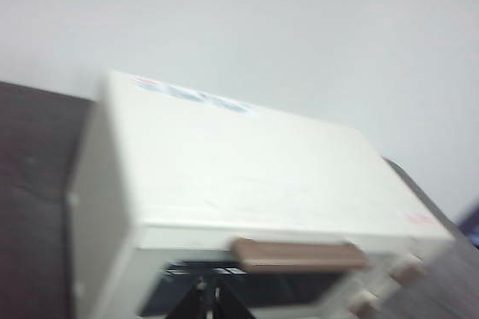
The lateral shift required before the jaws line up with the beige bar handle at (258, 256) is 36 mm right.
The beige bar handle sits 293 mm from the camera.
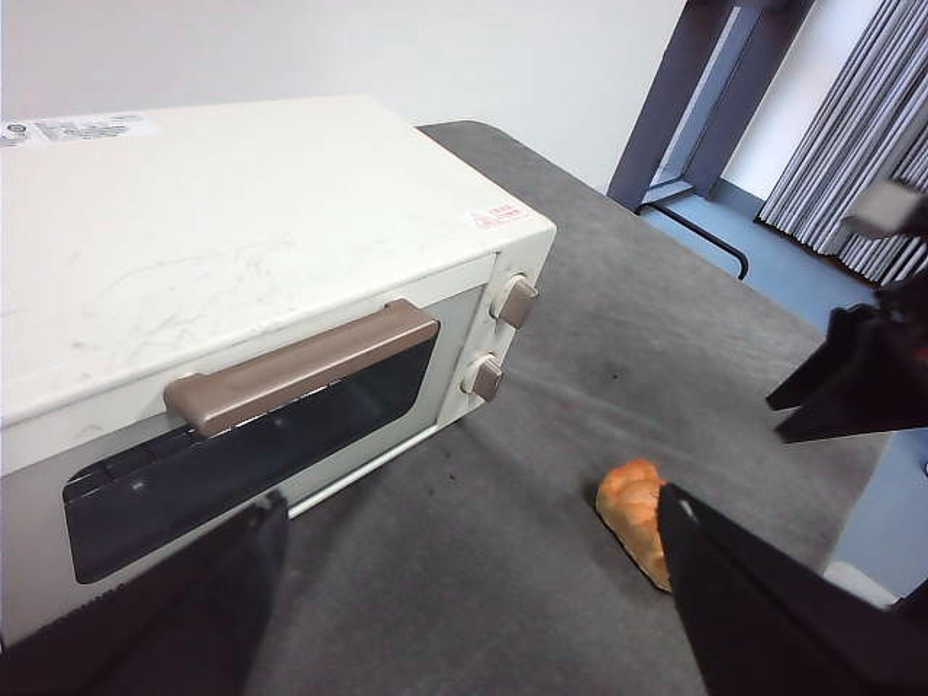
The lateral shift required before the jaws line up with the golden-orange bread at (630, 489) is 124 mm right.
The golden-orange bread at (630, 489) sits 529 mm from the camera.
